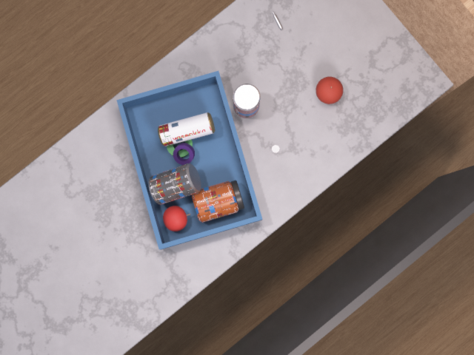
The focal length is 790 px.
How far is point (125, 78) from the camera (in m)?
2.838
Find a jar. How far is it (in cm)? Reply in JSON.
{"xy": [218, 200], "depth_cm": 191.3}
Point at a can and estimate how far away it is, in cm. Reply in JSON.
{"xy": [246, 100], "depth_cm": 189.3}
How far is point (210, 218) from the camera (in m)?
1.935
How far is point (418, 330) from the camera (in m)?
2.762
